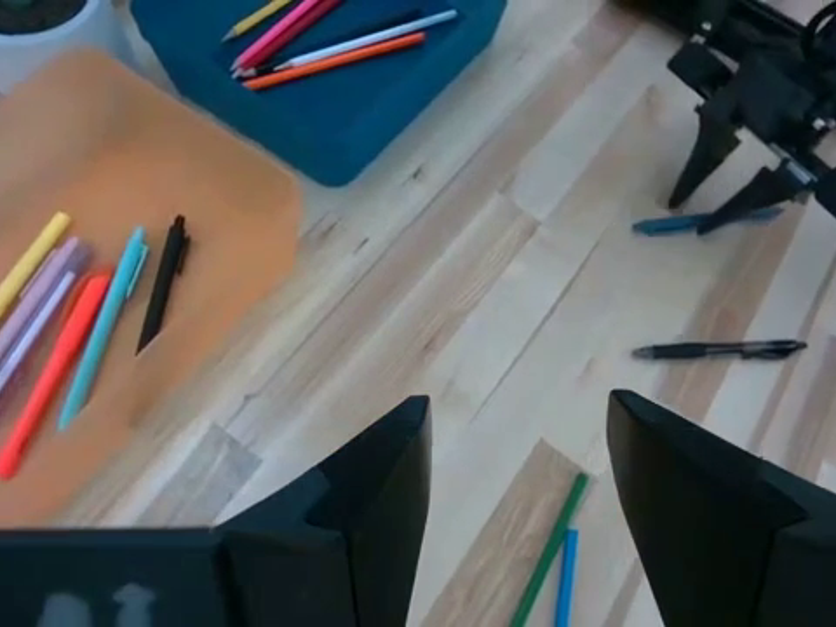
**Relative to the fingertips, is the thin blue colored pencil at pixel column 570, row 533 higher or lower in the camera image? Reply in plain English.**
The thin blue colored pencil at pixel column 570, row 533 is lower in the camera image.

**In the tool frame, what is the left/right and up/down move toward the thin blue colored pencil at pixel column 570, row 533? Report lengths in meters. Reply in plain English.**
To center the thin blue colored pencil at pixel column 570, row 533 on the tool axis, the gripper moves 0.054 meters to the right and 0.189 meters down.

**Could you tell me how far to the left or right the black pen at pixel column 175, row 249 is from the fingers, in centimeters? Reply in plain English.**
Compared with the fingertips, the black pen at pixel column 175, row 249 sits off to the side by 20.7 centimeters to the left.

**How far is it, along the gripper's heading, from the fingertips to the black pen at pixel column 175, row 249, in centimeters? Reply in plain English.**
The approach depth from the fingertips to the black pen at pixel column 175, row 249 is about 27.4 centimeters.

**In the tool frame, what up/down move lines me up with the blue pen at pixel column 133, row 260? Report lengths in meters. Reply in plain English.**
The gripper's vertical error to the blue pen at pixel column 133, row 260, expressed in its own frame, is 0.034 meters down.

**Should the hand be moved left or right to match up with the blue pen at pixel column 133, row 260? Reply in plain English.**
The lateral correction needed for the blue pen at pixel column 133, row 260 is to the left.

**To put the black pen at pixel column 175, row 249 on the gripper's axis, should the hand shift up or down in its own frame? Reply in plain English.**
To aim directly at the black pen at pixel column 175, row 249, the end effector must shift, in its own frame, down.

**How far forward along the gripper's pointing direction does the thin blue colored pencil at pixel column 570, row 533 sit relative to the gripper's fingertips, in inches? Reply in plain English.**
Projected onto the approach axis, the distance from the fingertips to the thin blue colored pencil at pixel column 570, row 533 comes to 7.4 inches.

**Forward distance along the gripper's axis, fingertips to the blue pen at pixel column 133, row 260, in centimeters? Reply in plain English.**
The axial distance from the jaws to the blue pen at pixel column 133, row 260 is 26.4 centimeters.

